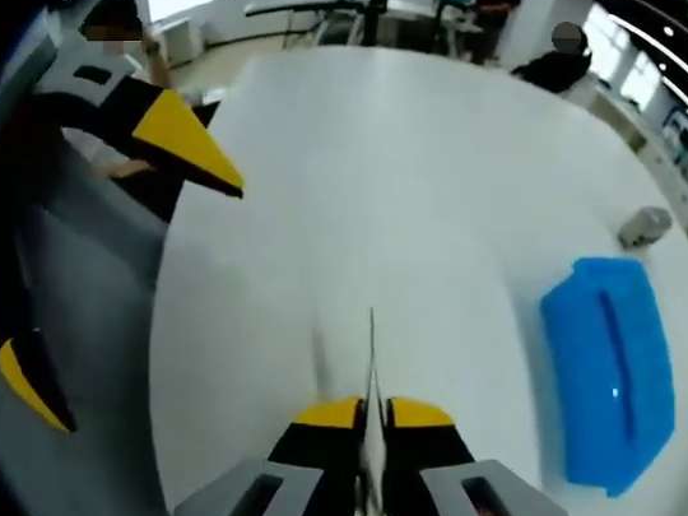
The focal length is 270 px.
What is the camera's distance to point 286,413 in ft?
0.426

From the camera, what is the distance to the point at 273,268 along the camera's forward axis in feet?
0.575

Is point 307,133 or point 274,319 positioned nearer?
point 274,319

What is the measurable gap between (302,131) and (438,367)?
9.72 inches

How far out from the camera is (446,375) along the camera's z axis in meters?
0.143

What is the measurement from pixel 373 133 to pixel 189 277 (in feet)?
0.720

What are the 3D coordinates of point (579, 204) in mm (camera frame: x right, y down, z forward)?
(290, -71, 237)

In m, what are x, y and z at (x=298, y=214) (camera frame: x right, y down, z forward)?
(-0.034, -0.032, 0.199)

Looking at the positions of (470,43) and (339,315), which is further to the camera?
(470,43)

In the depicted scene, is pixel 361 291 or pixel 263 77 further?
pixel 263 77

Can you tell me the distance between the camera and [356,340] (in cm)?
15.3

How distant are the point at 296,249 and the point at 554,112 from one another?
63.3cm

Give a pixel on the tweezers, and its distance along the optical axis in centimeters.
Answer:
[371, 362], 14.7 centimeters

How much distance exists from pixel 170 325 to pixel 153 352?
0.023 metres

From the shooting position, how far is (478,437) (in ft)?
0.399

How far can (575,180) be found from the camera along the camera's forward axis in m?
0.264

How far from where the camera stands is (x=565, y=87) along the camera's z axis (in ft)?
3.227

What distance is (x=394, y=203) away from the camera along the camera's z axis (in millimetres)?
209
